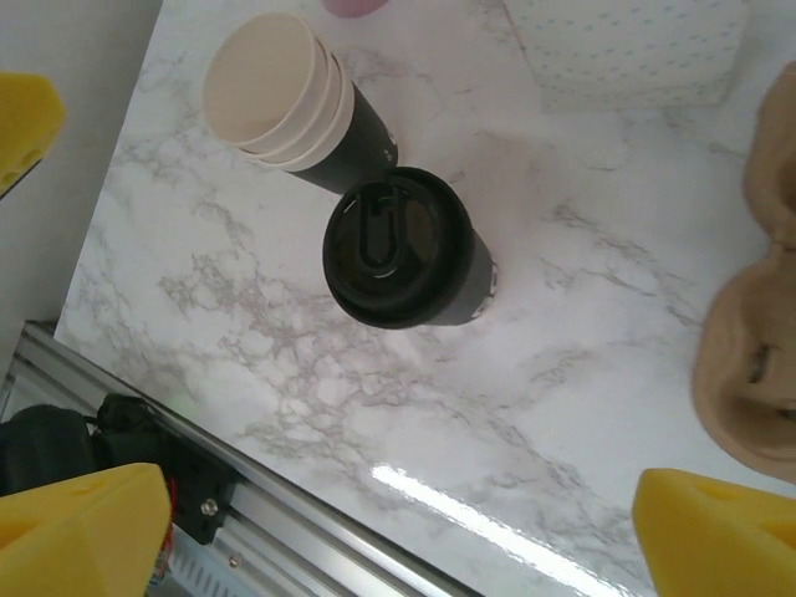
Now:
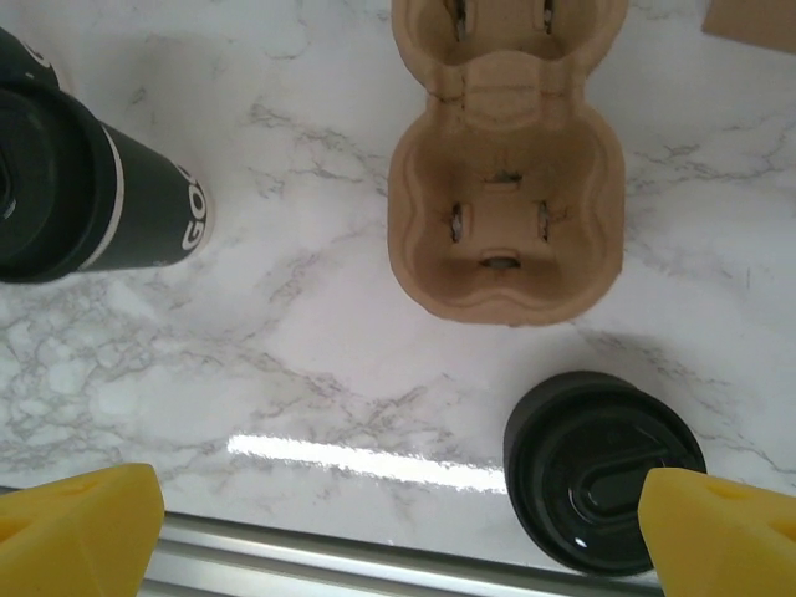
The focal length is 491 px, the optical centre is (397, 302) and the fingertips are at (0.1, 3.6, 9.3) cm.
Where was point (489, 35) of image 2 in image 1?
out of view
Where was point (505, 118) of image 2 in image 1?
out of view
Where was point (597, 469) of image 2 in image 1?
out of view
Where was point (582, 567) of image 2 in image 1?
out of view
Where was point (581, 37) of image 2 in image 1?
out of view
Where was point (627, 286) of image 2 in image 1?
out of view
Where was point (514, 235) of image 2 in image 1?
out of view
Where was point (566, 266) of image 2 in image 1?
out of view
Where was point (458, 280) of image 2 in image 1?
[759, 426]
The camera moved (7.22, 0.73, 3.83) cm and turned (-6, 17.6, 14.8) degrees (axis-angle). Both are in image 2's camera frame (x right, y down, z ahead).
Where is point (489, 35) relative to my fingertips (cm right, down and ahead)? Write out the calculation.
In image 1: out of view, so can't triangulate
Depth by eye ≈ 26.0 cm
Right of the camera ≈ 4.9 cm
Down from the camera ≈ -14.3 cm
Offset = (right, down, depth) − fingertips = (4.9, -14.3, 26.0) − (0.1, 3.6, 9.3) = (4.8, -17.9, 16.7) cm
Would the fingertips close on that exact spot? no
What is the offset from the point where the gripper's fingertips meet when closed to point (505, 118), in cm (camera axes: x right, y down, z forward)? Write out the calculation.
In image 1: out of view, so can't triangulate
Depth by eye ≈ 22.1 cm
Right of the camera = (x − centre x) × depth / focal length = (505 − 397) × 22.1 / 491 = 4.9 cm
Down from the camera = (y − centre y) × depth / focal length = (118 − 302) × 22.1 / 491 = -8.3 cm
Offset = (right, down, depth) − fingertips = (4.9, -8.3, 22.1) − (0.1, 3.6, 9.3) = (4.8, -11.9, 12.8) cm
Would the fingertips close on that exact spot? no
